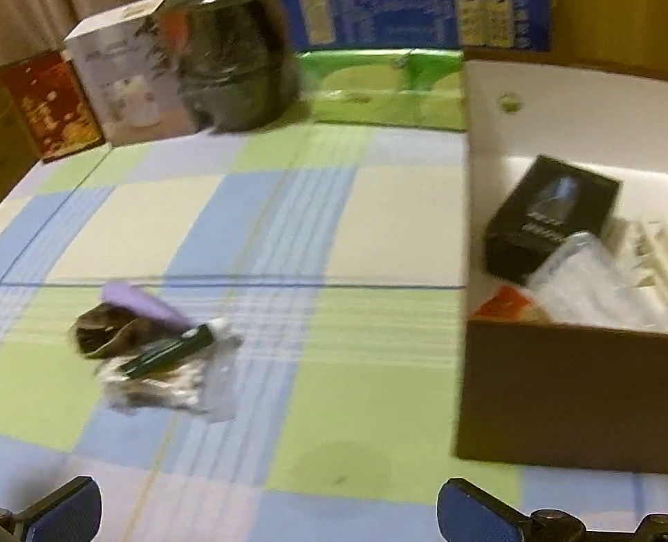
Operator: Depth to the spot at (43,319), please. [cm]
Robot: 43 cm
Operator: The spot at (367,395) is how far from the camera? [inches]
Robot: 13 in
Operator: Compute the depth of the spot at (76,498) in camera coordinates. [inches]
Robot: 4 in
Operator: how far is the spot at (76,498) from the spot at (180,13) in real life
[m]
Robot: 0.58 m
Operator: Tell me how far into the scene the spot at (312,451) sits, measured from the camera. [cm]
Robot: 30 cm
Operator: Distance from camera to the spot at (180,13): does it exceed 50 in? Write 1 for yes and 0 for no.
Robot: 0
